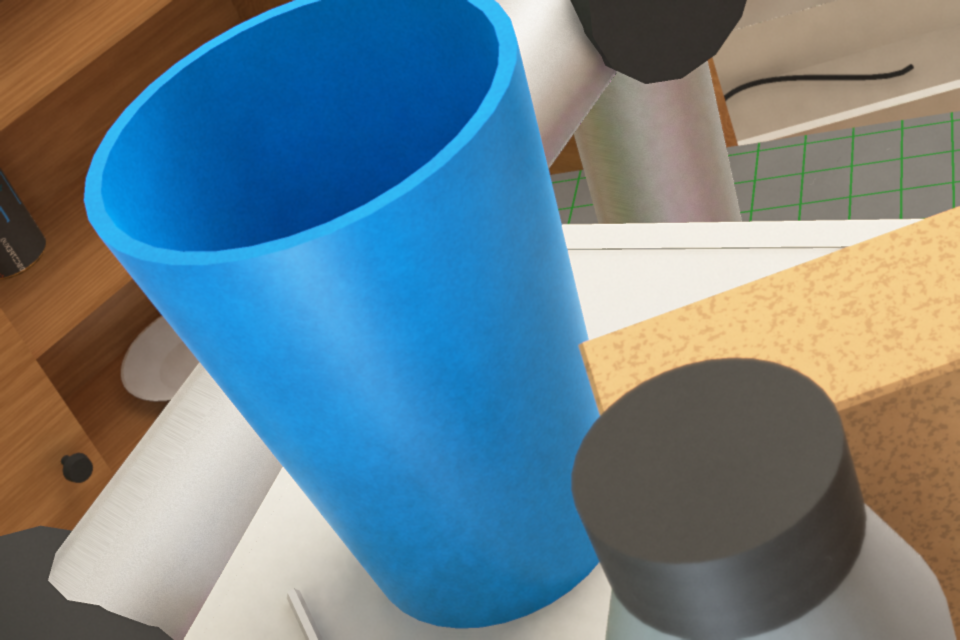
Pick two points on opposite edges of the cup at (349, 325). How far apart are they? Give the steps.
Physical size ≈ 11.8 cm
Opposite edges: (274, 8), (420, 620)
Size in the image = √((420 - 274)² + (620 - 8)²) = 629 px
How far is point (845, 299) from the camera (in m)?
0.23
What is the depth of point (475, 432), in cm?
28.6
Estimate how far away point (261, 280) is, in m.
0.26
